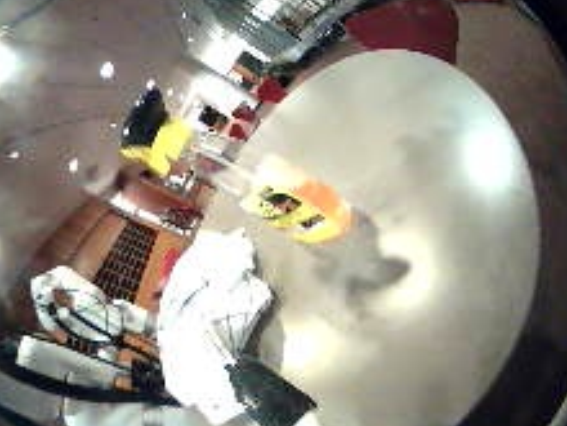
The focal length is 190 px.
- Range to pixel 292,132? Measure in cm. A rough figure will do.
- 46 cm
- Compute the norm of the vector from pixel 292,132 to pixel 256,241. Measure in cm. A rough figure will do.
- 28 cm
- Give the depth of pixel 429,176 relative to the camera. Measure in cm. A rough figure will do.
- 15 cm
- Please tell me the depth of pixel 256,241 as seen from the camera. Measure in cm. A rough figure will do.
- 34 cm
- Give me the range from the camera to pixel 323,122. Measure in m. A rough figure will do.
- 0.36 m
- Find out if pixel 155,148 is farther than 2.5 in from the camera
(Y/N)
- Y
